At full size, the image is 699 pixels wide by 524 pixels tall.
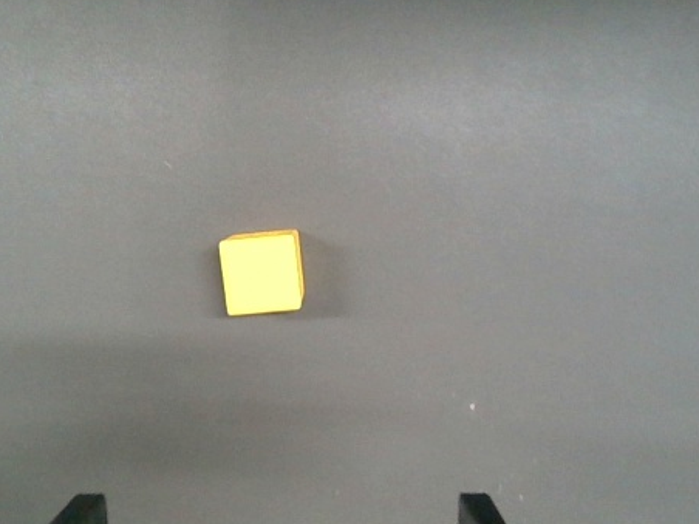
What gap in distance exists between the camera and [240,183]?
0.436m

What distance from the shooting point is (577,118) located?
0.442 meters

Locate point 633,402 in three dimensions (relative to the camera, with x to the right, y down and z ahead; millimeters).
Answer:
(219, 109, 468)

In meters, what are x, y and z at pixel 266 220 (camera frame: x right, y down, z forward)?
(-0.061, -0.030, 0.440)

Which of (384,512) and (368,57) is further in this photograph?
(384,512)

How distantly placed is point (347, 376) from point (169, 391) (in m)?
0.138

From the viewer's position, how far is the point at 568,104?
441mm

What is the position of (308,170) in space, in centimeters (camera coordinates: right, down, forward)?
(-3.0, -6.5, 43.7)

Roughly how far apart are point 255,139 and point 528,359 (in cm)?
26.1

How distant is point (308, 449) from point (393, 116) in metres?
0.259

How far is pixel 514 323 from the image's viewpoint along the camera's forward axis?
0.457 m

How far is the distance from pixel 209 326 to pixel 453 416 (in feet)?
0.657

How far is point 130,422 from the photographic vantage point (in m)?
0.452

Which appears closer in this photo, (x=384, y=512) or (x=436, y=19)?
(x=436, y=19)

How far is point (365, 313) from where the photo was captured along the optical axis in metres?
0.451

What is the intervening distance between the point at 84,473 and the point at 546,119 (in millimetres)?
443

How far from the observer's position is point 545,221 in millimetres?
449

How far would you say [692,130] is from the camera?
0.447m

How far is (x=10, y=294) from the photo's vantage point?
43.6 cm

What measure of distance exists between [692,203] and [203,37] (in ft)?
1.216

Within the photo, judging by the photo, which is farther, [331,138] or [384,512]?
[384,512]
